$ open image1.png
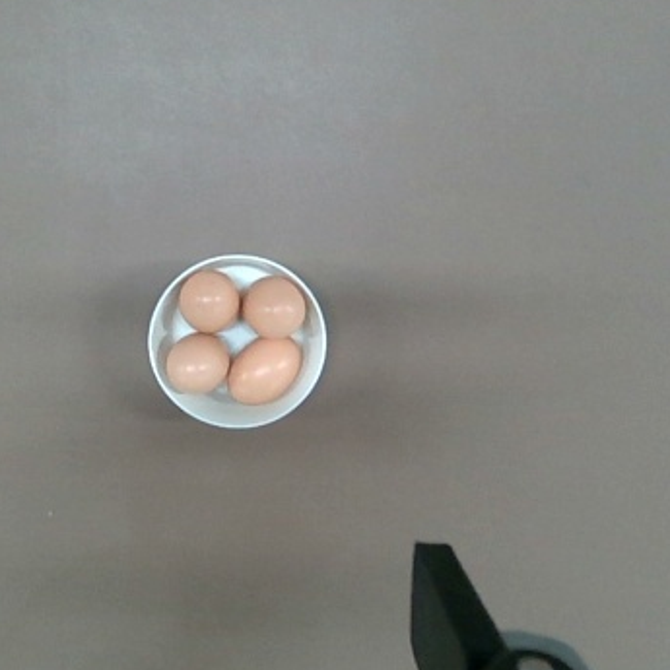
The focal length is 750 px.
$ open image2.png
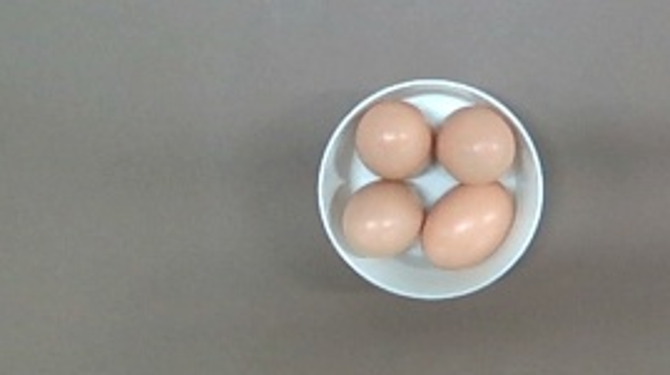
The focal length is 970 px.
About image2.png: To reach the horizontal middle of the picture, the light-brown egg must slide left.
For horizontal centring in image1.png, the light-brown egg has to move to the right.
